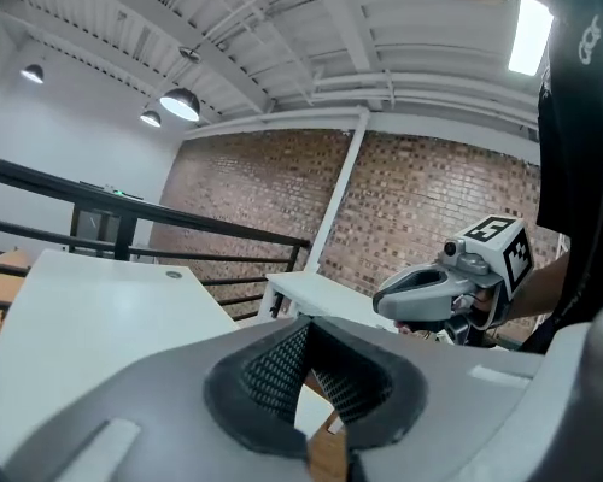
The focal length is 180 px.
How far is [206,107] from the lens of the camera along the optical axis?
10.797 ft

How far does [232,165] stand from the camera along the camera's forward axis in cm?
296.9

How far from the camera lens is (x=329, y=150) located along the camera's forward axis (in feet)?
6.519

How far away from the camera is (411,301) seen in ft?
0.463

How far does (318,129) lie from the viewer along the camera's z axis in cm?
210.5

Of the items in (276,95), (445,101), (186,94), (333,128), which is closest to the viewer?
(445,101)

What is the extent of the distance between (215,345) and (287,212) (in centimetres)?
216.2

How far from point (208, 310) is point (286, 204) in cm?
181.0

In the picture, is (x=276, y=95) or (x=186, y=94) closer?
(x=186, y=94)

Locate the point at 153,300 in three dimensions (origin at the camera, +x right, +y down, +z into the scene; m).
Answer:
(-0.450, 0.187, 0.463)

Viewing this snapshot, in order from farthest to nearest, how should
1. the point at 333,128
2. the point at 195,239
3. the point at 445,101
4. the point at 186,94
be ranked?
the point at 195,239
the point at 333,128
the point at 186,94
the point at 445,101

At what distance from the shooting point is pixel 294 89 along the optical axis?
2196 millimetres

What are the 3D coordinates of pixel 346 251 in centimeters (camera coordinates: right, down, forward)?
(44.5, 10.4, 175.2)

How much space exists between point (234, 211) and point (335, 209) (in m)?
1.733

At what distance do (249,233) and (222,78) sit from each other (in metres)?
2.375

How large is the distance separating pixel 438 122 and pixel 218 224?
2.209 meters

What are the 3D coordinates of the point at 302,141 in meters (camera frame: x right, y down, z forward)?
(-0.002, -1.330, 2.219)

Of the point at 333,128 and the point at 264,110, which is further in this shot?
the point at 264,110

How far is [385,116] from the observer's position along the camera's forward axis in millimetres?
1639

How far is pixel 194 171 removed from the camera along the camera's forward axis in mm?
3762

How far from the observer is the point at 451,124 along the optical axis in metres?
1.273

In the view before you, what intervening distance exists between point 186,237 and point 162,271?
343.2 centimetres

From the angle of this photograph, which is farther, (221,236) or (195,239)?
(195,239)
